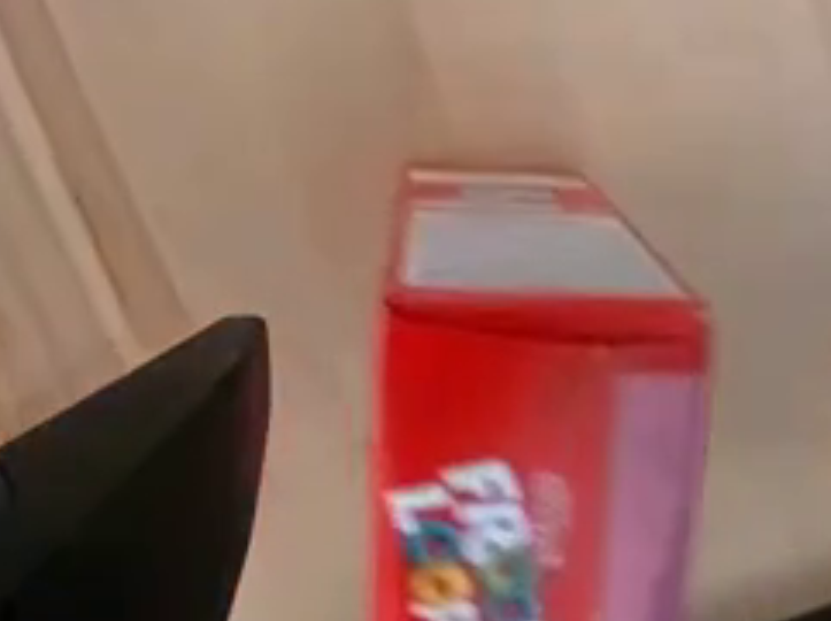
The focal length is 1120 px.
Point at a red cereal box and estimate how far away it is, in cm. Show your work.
Location: (532, 481)
Opposite edges: (373, 477), (697, 487)
Span in the image = √((697 - 373)² + (487 - 477)²) = 324 px
Real span ≈ 4.5 cm
Depth = focal length · real span / span in the image = 1120 · 4.5 / 324 = 15.6 cm
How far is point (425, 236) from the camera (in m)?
0.19
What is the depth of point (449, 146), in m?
0.27
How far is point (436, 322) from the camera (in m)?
0.15
